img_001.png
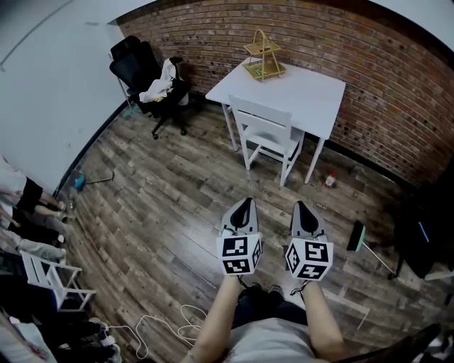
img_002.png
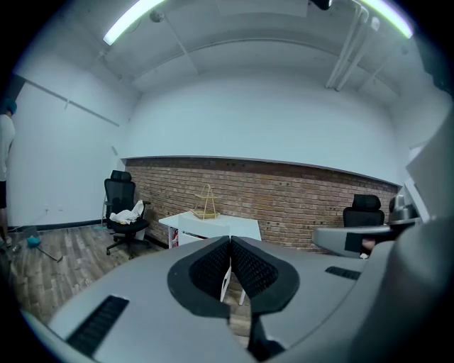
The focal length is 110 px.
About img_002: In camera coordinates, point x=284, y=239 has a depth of 42 inches.
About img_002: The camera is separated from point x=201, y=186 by 53 inches.
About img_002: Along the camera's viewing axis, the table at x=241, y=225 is 37 inches out.
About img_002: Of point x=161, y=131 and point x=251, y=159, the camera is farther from point x=161, y=131.
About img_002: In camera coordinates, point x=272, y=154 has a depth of 41 inches.
